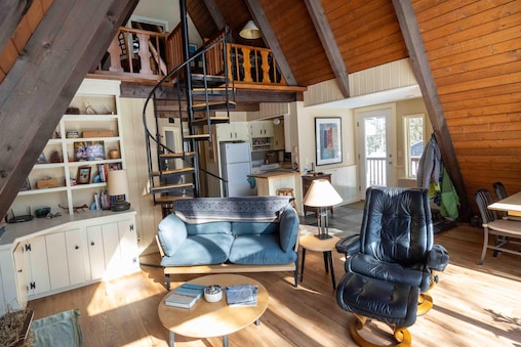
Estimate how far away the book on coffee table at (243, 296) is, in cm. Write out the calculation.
Edges: (225, 295), (257, 295)
True span ≈ 25.4 cm
Span in the image = 257 - 225 = 32 px
Focal length ≈ 310 px
Distance = focal length * true span / span in the image = 310 * 25.4 / 32 = 246.1 cm
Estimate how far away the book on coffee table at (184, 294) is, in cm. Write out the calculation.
Edges: (165, 296), (202, 296)
True span ≈ 28.3 cm
Span in the image = 202 - 165 = 37 px
Distance = focal length * true span / span in the image = 310 * 28.3 / 37 = 237.1 cm
